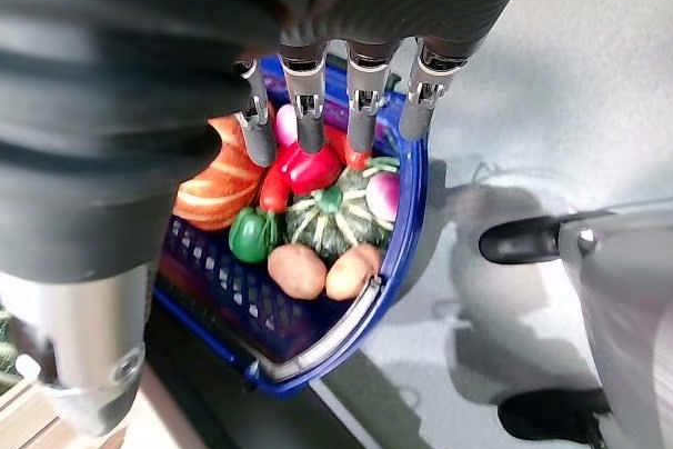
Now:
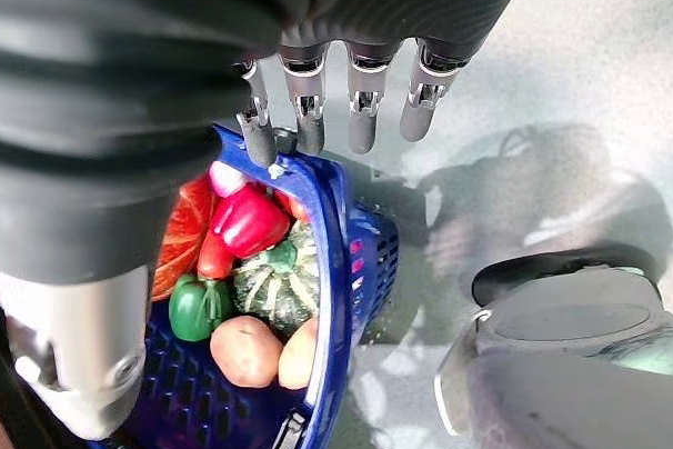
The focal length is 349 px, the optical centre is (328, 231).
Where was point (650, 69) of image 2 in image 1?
[641, 72]
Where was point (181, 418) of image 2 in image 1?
[252, 310]
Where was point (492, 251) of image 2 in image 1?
[499, 214]
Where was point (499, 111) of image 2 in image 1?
[515, 97]
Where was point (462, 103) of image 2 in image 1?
[485, 89]
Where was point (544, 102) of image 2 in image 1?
[553, 92]
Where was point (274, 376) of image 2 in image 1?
[322, 289]
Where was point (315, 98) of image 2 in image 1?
on the gripper
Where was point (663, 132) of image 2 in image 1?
[647, 124]
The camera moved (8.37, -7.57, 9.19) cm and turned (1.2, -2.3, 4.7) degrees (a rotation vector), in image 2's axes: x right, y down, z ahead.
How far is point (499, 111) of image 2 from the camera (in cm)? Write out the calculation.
In image 1: (515, 97)
Lens distortion: small
Corrected for the turn = (515, 97) rotated by (-1.2, 2.3, -4.7) degrees = (520, 87)
Disparity in y = 87 - 111 = -24 px
Pixels from centre = 87 - 231 = -144 px
Depth = (focal length * move down - pixels from centre * move ahead) / disparity = (349 * (-7.57) - (-144) * 9.19) / (-24) = (-2641.93 - (-1323.36)) / (-24) = -1318.57 / (-24) = 54.9 cm
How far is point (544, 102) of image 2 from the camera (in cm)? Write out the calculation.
In image 1: (553, 92)
Lens distortion: small
Corrected for the turn = (553, 92) rotated by (-1.2, 2.3, -4.7) degrees = (559, 78)
Disparity in y = 78 - 102 = -24 px
Pixels from centre = 78 - 231 = -153 px
Depth = (focal length * move down - pixels from centre * move ahead) / disparity = (349 * (-7.57) - (-153) * 9.19) / (-24) = (-2641.93 - (-1406.07)) / (-24) = -1235.86 / (-24) = 51.5 cm
